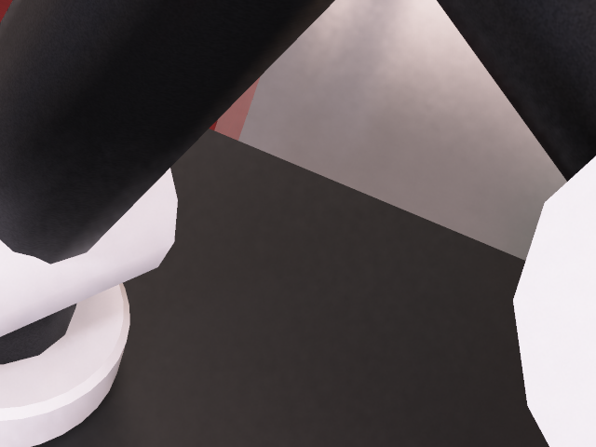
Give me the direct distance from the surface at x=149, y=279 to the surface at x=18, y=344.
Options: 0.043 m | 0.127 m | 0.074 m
0.127 m
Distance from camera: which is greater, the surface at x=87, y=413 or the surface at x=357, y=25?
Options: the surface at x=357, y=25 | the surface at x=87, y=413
the surface at x=357, y=25
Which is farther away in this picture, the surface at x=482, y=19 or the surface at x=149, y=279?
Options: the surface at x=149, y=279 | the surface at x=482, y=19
the surface at x=149, y=279
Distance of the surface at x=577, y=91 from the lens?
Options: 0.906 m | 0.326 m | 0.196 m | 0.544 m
0.196 m
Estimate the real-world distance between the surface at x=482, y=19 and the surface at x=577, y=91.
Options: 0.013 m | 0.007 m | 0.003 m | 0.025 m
0.025 m
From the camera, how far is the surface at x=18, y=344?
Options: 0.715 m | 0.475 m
0.475 m
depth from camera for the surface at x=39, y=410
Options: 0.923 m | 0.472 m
0.472 m
